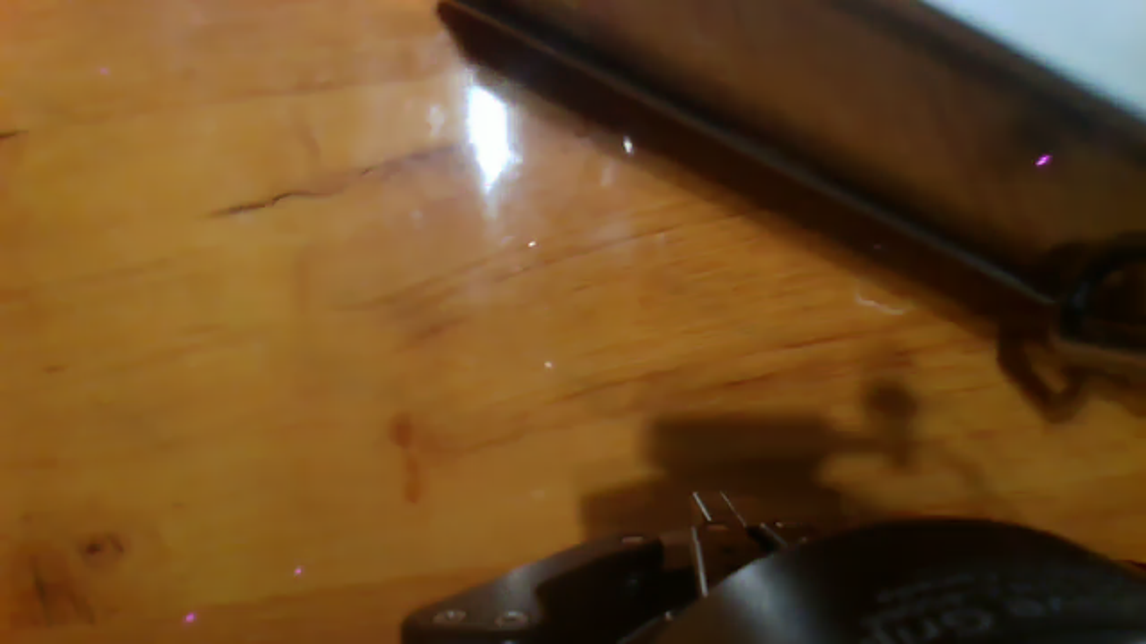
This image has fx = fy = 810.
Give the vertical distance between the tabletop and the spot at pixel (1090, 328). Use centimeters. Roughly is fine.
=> 6 cm
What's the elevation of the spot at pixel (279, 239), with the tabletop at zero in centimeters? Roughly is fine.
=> 0 cm
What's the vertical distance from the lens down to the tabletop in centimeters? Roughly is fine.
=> 45 cm
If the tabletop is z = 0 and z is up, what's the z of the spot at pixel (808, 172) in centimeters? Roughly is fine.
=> 2 cm
